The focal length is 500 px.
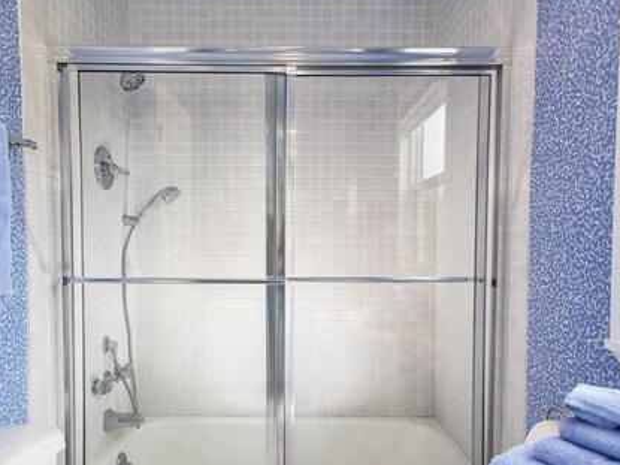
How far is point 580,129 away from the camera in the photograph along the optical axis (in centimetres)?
128

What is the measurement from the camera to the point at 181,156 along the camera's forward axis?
1.80 meters

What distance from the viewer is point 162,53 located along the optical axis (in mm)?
1727

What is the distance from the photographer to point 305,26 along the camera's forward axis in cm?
264

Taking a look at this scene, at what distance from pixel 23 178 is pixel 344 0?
184cm

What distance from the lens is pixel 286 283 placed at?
5.84 feet

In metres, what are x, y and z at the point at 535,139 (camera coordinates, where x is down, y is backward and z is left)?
(-0.28, -1.53, -0.68)

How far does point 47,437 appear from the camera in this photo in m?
1.16

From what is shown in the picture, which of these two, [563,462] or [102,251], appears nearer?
[563,462]

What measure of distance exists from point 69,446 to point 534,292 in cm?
166

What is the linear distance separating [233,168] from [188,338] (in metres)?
0.66

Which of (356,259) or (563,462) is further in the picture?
(356,259)

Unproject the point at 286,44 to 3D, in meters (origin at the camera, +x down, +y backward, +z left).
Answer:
(-0.97, -2.62, 0.13)

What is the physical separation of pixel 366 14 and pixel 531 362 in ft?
6.34

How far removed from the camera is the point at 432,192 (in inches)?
71.0

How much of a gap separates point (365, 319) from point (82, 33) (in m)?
1.60

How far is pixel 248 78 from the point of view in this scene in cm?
177

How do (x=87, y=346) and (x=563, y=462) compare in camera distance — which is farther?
(x=87, y=346)

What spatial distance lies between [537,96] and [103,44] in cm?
184

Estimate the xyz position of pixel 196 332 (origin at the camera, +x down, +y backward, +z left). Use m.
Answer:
(0.38, -1.85, 0.43)

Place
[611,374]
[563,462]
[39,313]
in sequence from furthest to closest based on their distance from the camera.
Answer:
1. [39,313]
2. [611,374]
3. [563,462]

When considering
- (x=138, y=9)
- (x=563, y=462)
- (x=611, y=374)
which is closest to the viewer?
(x=563, y=462)

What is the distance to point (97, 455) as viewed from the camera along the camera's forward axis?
1.76 m
